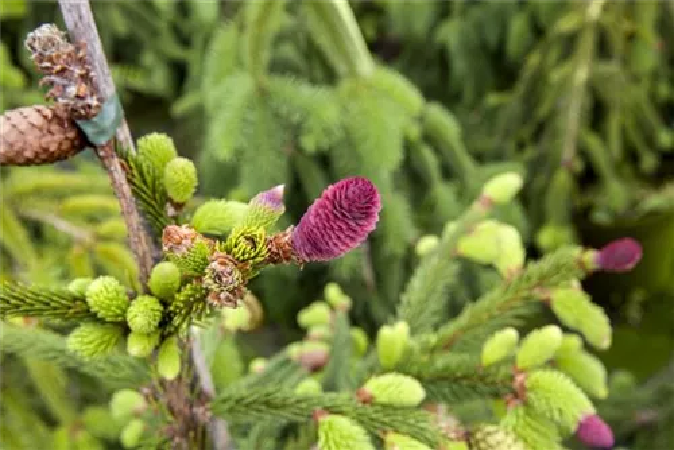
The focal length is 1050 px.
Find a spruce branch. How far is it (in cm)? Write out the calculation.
Location: (510, 297)
Endpoints: (430, 346), (578, 255)
Apparent size = √((578 − 430)² + (346 − 255)²) = 174 px
Physical size ≈ 8.9 cm
Distance from the camera = focal length × physical size / apparent size = 1050 × 8.9 / 174 = 53.7 cm
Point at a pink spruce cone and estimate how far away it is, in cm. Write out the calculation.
Location: (337, 220)
Endpoints: (297, 258), (375, 186)
Apparent size = √((375 − 297)² + (258 − 186)²) = 106 px
Physical size ≈ 3.5 cm
Distance from the camera = focal length × physical size / apparent size = 1050 × 3.5 / 106 = 34.7 cm
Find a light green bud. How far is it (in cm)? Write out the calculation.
Location: (392, 390)
Endpoints: (359, 390), (425, 391)
Apparent size = √((425 − 359)² + (391 − 390)²) = 66 px
Physical size ≈ 2.9 cm
Distance from the camera = focal length × physical size / apparent size = 1050 × 2.9 / 66 = 46.1 cm
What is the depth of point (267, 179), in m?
0.785
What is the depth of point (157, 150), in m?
0.425
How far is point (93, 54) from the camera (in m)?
0.403
